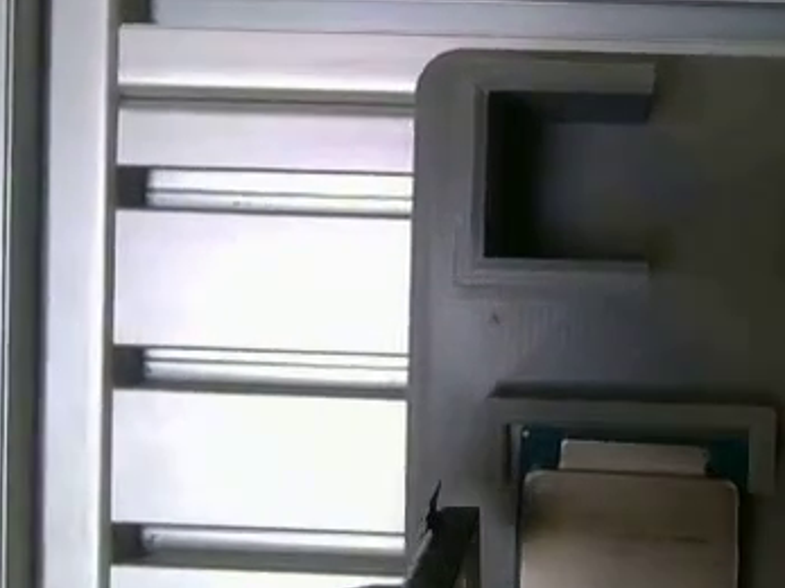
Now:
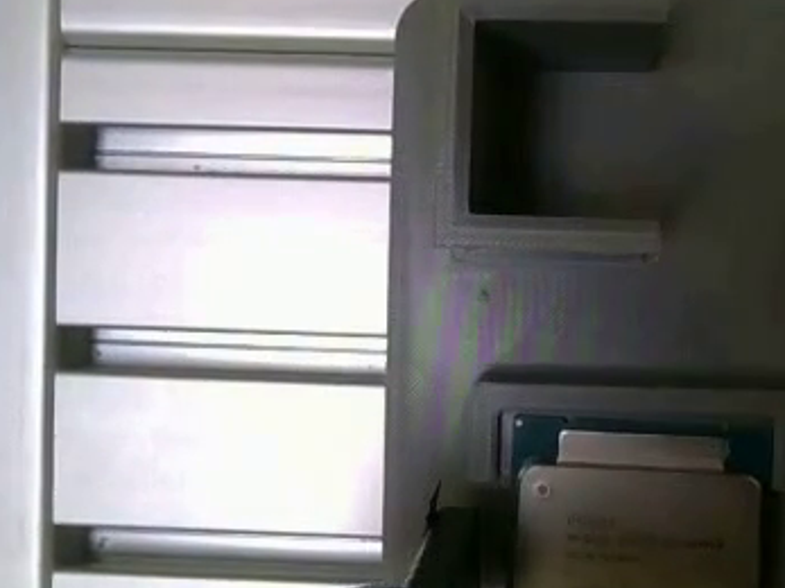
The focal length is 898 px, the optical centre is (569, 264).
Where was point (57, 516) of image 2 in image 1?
[115, 516]
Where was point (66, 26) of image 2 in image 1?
[123, 79]
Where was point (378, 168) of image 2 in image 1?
[400, 206]
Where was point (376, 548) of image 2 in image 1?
[399, 544]
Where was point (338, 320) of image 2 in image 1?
[366, 341]
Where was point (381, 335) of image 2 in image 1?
[404, 355]
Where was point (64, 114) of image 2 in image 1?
[120, 157]
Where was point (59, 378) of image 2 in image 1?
[117, 393]
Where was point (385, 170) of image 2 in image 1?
[407, 208]
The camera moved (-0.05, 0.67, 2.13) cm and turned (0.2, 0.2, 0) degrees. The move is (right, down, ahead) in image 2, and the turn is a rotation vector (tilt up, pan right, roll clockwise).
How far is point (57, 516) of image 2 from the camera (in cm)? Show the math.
Same point in image 1: (115, 516)
Lens distortion: small
Without the rotation = (115, 516) rotated by (-0.2, -0.2, 0) degrees = (111, 520)
Shift in x = 111 - 57 = 54 px
Pixels from centre = 111 - 569 = -458 px
Depth = (focal length * move right - pixels from centre * move ahead) / shift = (898 * (-0.05) - (-458) * 2.13) / 54 = (-44.9 - (-975.54)) / 54 = 930.64 / 54 = 17.2 cm
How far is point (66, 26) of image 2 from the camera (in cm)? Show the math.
Same point in image 1: (123, 79)
Lens distortion: small
Without the rotation = (123, 79) rotated by (-0.2, -0.2, 0) degrees = (119, 82)
Shift in y = 82 - 26 = 56 px
Pixels from centre = 82 - 264 = -182 px
Depth = (focal length * move down - pixels from centre * move ahead) / shift = (898 * 0.67 - (-182) * 2.13) / 56 = (601.66 - (-387.66)) / 56 = 989.32 / 56 = 17.7 cm
